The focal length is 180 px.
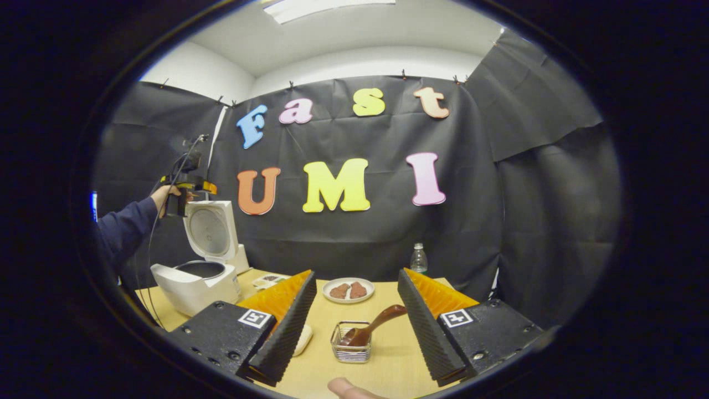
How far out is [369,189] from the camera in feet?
2.94

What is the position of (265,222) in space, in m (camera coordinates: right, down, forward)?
(-0.522, 0.126, 0.918)

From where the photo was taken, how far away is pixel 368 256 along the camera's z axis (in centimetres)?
84.5

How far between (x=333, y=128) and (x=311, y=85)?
51.9 cm

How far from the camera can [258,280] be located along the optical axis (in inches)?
26.30

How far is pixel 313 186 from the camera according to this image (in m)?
0.94

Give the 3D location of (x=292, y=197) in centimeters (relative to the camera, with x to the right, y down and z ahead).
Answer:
(-34.6, -3.7, 92.3)

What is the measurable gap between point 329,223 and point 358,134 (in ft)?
1.89

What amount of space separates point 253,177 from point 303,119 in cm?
50.4

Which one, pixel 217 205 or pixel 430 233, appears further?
pixel 430 233

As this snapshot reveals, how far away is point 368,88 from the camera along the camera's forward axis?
3.192 feet

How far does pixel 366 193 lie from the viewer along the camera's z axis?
35.16 inches

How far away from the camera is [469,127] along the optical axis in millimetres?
832

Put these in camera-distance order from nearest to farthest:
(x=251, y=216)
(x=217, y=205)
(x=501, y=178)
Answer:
(x=217, y=205)
(x=501, y=178)
(x=251, y=216)

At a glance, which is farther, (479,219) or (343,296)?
(479,219)

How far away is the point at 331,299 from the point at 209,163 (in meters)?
1.33

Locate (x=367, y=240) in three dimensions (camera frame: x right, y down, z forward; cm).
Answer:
(5.2, 20.8, 85.2)

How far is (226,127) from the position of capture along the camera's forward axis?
1.00m

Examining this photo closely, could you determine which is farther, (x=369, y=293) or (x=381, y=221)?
(x=381, y=221)

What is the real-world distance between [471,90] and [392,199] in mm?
1126

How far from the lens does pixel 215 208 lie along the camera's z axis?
1.523ft

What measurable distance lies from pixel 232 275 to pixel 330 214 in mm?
578

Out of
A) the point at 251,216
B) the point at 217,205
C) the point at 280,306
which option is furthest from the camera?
the point at 251,216
